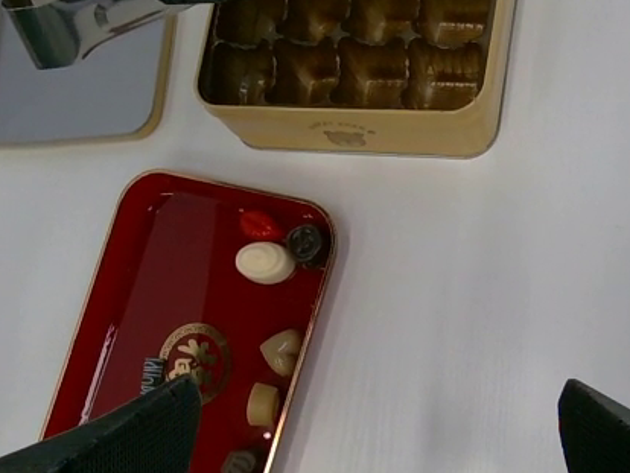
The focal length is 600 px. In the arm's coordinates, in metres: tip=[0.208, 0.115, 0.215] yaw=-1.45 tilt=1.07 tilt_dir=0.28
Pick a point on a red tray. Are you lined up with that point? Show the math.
Red tray: pixel (169, 289)
Where the gripper would land if lowered vertically: (482, 412)
Offset right in the image ≈ -0.213 m
Offset up in the image ≈ 0.083 m
Image right, in the arm's axes = (cos(yaw), sin(yaw)) = (cos(-1.45), sin(-1.45)) = (0.121, -0.993)
Image up, in the arm's axes = (-sin(yaw), cos(yaw)) = (0.993, 0.121)
Move = offset right · image right + offset up · image up = -0.213 · (0.121, -0.993) + 0.083 · (0.993, 0.121) = (0.057, 0.222) m
Target = tip + move = (0.208, 0.115) + (0.057, 0.222) = (0.265, 0.337) m
Length of the move = √(0.057² + 0.222²) = 0.229 m
Lined up (within 0.02 m)? 0.229 ≥ 0.02, so no
